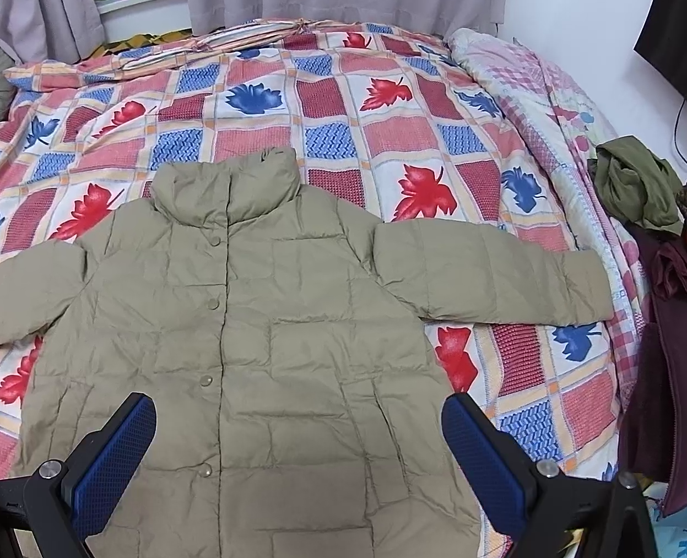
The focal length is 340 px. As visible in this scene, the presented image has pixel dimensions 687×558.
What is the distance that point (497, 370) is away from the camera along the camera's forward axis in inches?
15.82

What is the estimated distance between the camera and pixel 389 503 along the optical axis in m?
0.298

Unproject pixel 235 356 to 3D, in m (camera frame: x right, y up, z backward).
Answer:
(-0.125, -0.090, -0.375)

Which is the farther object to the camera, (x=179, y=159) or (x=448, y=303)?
(x=179, y=159)

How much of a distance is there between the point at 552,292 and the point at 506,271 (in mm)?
115

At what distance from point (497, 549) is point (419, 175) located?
57.3 cm

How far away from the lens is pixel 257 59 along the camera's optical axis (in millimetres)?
706

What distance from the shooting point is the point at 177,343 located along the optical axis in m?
0.371

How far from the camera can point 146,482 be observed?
26.5 cm

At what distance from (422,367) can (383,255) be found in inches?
6.20

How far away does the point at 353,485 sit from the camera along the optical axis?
11.95 inches

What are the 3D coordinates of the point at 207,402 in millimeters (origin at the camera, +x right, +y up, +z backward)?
(-148, -136, -335)

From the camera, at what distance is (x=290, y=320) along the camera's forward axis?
408 mm

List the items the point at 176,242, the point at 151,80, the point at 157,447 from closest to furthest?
the point at 157,447 → the point at 176,242 → the point at 151,80

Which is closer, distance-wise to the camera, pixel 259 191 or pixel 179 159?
pixel 259 191

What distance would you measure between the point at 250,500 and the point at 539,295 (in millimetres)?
482

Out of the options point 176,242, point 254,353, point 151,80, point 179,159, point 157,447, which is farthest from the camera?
point 151,80

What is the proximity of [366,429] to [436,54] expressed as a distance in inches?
40.93

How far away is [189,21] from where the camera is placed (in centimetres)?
82.7

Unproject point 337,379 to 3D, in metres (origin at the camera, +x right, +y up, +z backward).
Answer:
(-0.006, -0.114, -0.375)

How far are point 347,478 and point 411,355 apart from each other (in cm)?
16.1

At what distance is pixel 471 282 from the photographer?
1.453 ft
